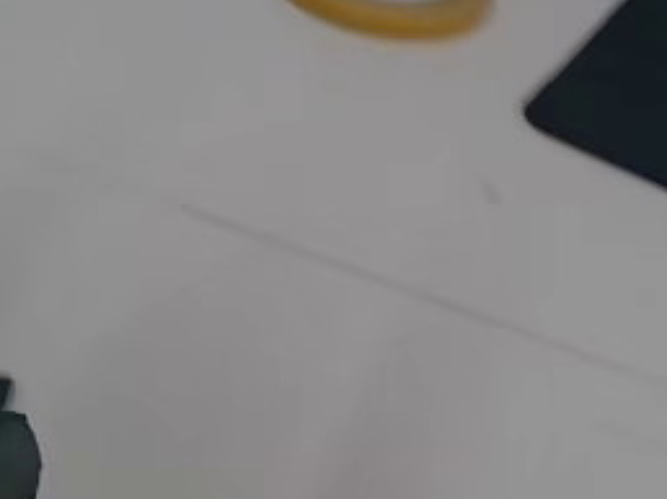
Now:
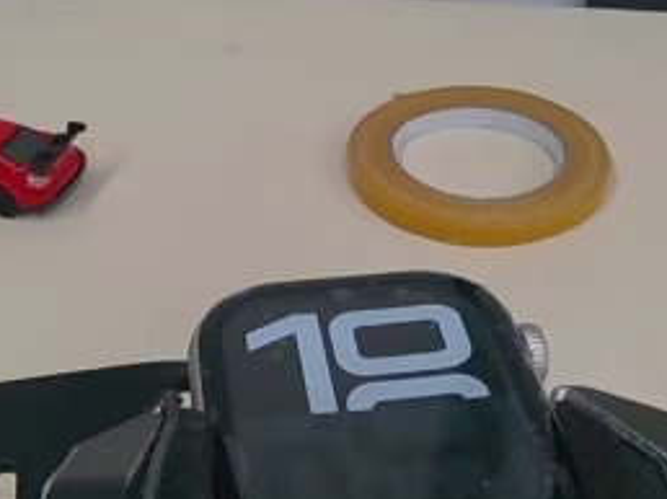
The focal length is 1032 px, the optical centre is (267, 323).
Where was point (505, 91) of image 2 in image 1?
out of view
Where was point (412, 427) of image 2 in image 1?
moved
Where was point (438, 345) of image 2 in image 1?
moved
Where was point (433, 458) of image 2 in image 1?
moved
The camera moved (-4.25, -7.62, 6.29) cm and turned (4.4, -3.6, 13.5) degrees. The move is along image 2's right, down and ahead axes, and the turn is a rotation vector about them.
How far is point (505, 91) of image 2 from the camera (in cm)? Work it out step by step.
In image 1: out of view, so can't triangulate
Estimated depth ≈ 49.6 cm
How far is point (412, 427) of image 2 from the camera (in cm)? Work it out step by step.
In image 1: it moved, so can't triangulate
Estimated depth ≈ 10.0 cm
